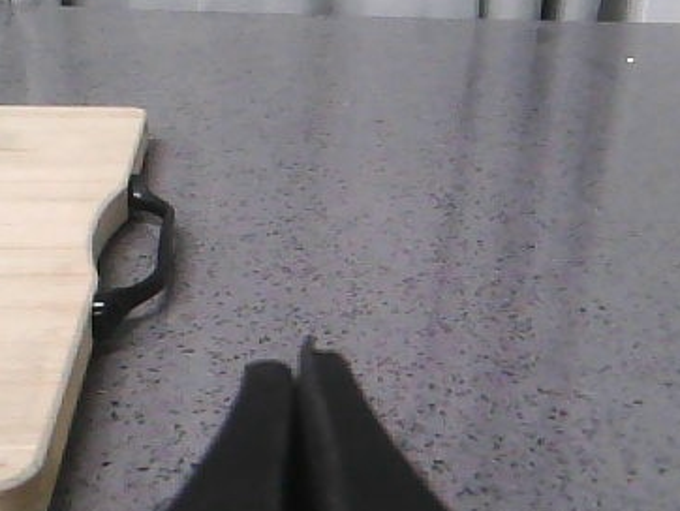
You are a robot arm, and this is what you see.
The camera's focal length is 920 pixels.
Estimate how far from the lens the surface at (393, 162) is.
around 0.458 m

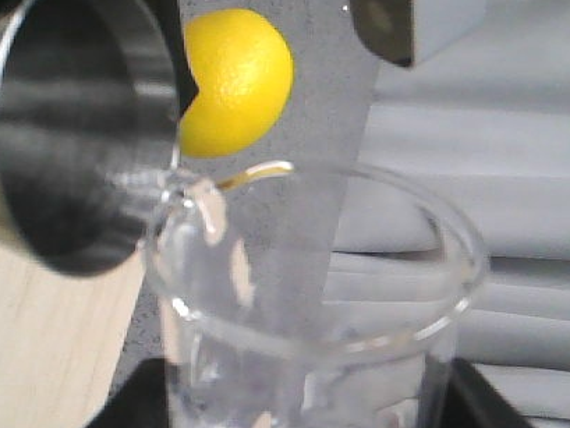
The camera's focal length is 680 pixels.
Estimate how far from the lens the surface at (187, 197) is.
around 0.130 m

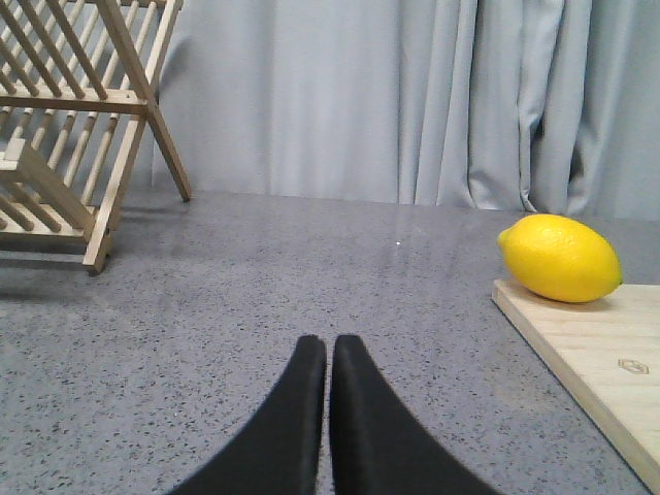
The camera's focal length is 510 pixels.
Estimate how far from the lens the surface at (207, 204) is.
around 0.695 m

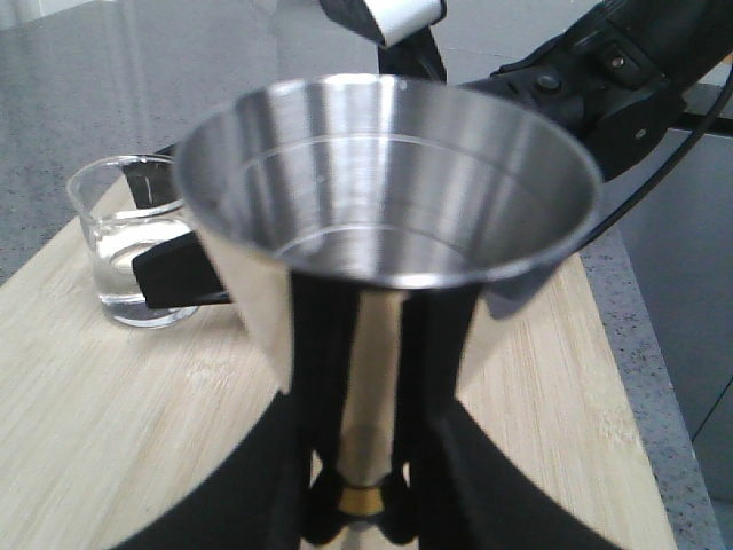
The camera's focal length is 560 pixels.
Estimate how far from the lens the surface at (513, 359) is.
around 0.249 m

